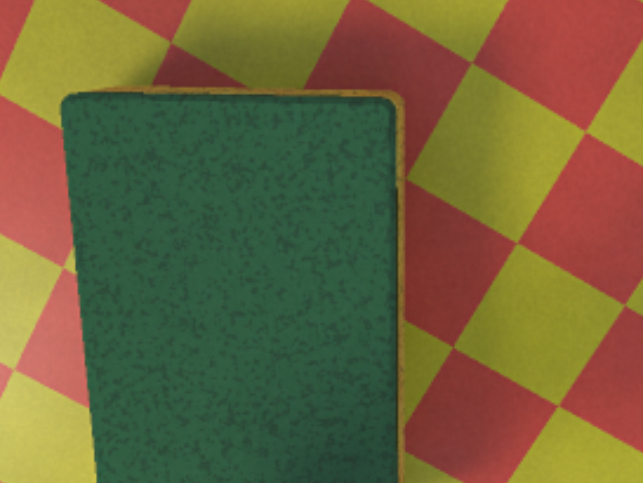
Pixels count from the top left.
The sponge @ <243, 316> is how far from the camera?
Roughly 0.173m from the viewpoint.
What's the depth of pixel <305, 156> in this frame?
Somewhere near 0.164m.
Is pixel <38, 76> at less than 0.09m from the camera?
no
